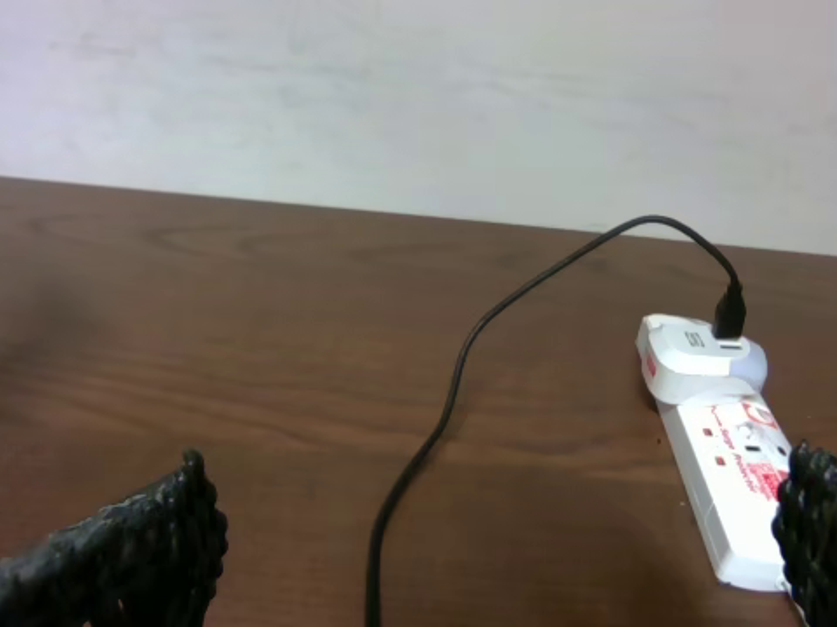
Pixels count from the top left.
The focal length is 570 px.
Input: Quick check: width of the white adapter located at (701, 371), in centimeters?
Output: 6.2 cm, roughly.
